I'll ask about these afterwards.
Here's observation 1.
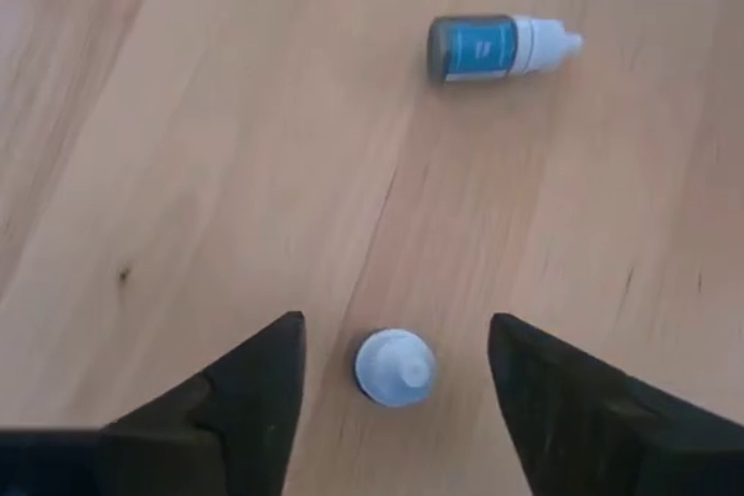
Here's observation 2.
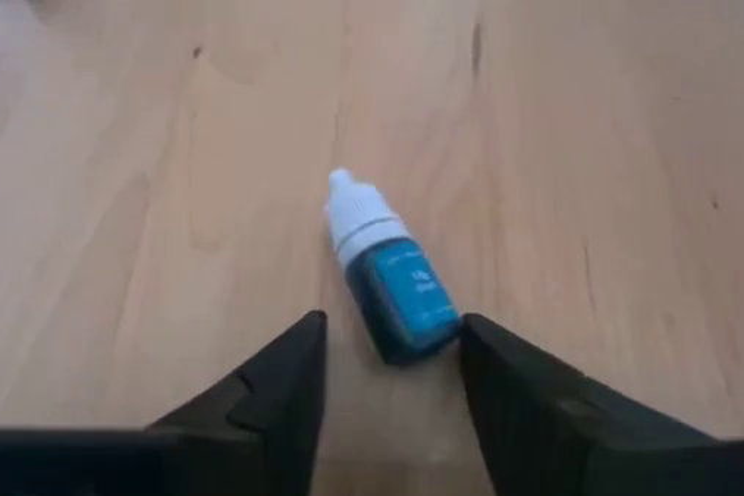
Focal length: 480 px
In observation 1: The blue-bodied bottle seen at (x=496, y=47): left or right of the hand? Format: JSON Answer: {"value": "right"}
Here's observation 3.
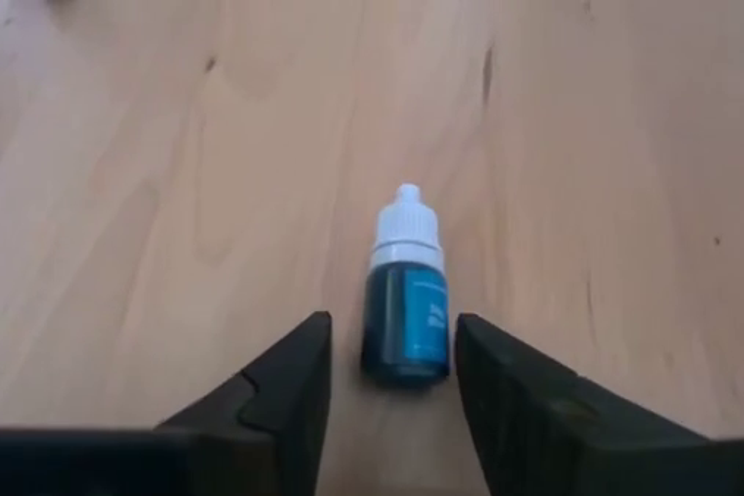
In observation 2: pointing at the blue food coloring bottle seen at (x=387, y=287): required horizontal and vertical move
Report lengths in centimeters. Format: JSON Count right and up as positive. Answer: {"right_cm": -0.3, "up_cm": 1.9}
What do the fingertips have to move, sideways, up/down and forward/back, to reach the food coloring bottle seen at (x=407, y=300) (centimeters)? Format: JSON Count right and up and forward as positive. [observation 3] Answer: {"right_cm": 0.1, "up_cm": 1.5, "forward_cm": -0.7}
